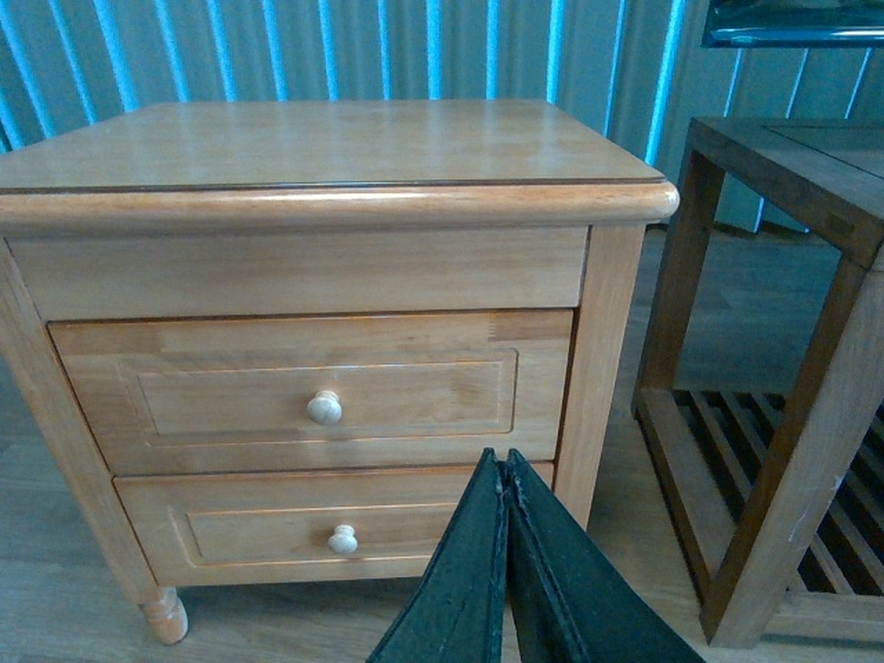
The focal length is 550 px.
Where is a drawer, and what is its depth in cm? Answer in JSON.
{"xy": [195, 397], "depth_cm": 42.7}
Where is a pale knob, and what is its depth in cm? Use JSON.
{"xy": [323, 408], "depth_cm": 41.4}
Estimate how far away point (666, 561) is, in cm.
68.0
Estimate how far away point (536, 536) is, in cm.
7.5
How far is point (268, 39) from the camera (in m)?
1.48
